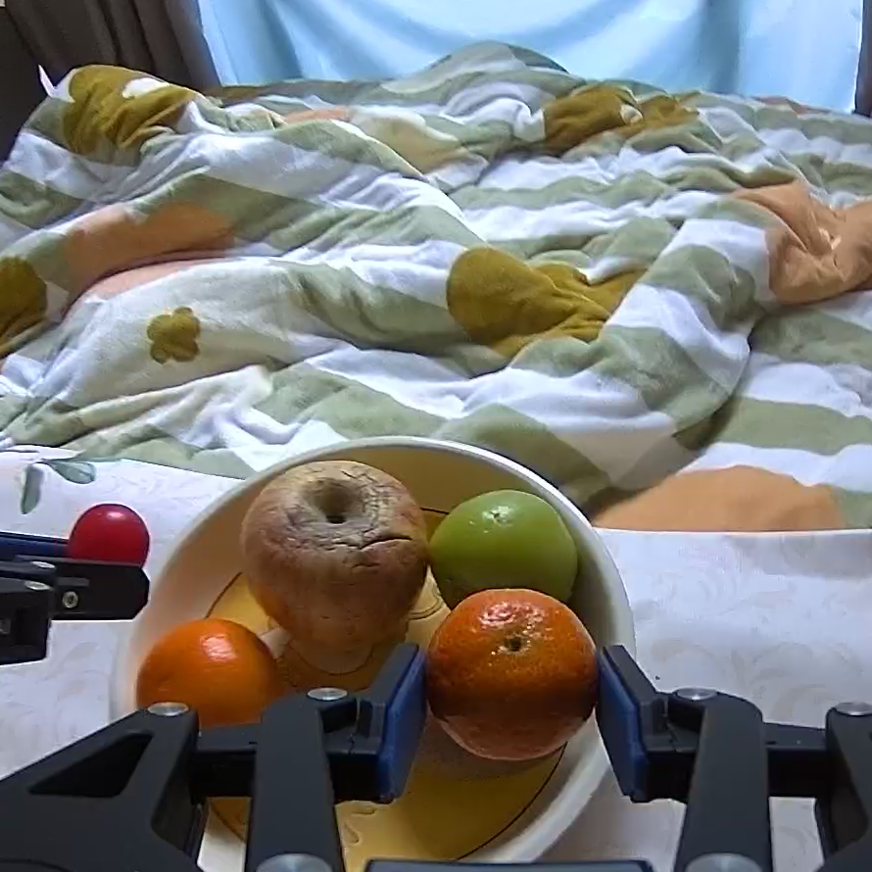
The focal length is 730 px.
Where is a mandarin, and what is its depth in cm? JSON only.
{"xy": [511, 675], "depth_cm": 12.4}
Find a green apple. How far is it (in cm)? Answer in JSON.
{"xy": [504, 546], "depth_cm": 24.8}
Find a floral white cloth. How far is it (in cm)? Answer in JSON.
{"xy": [838, 622], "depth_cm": 27.0}
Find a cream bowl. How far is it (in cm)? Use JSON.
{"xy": [604, 572], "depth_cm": 25.4}
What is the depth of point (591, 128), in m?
0.917
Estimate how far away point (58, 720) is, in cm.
27.1
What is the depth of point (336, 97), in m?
1.087
